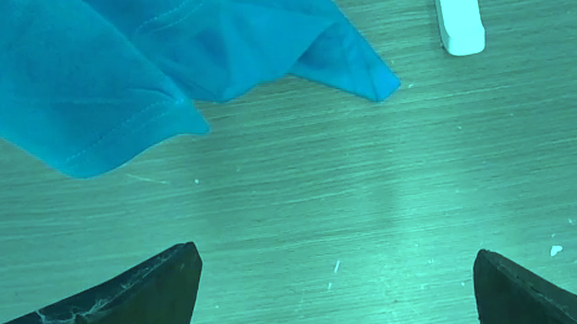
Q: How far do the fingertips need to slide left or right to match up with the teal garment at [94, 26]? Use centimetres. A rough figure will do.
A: Left 7 cm
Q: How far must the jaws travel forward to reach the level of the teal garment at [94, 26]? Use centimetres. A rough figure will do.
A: Approx. 5 cm
